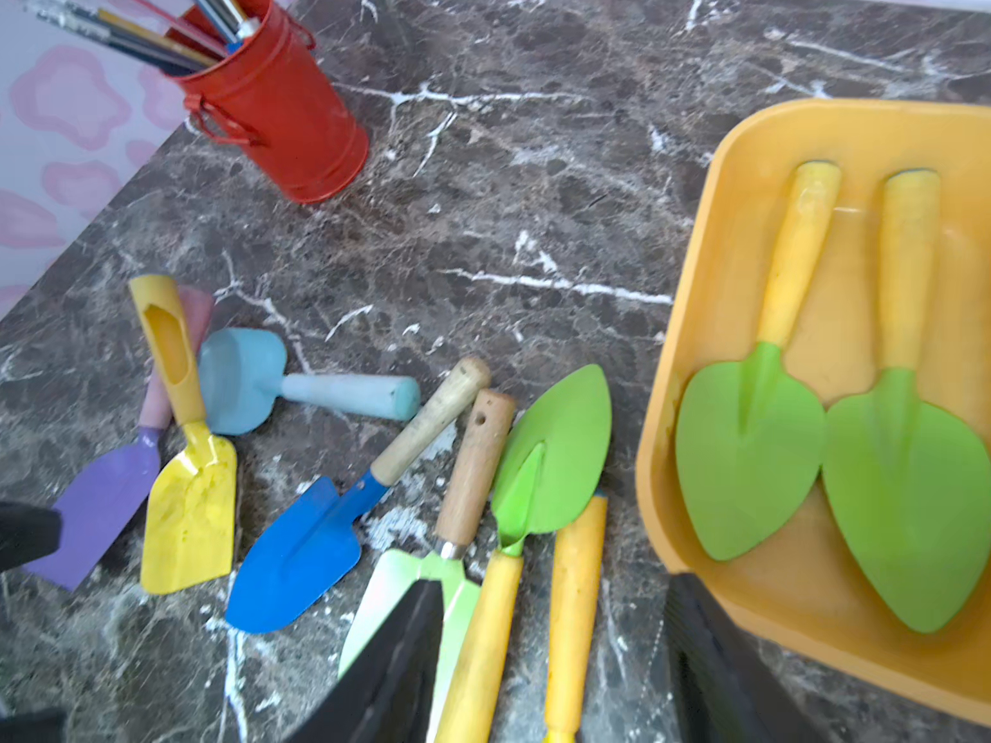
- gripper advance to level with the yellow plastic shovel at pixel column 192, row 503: 16.2 centimetres
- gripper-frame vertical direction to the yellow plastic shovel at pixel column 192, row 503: Down
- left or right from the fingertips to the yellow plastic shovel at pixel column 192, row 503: Left
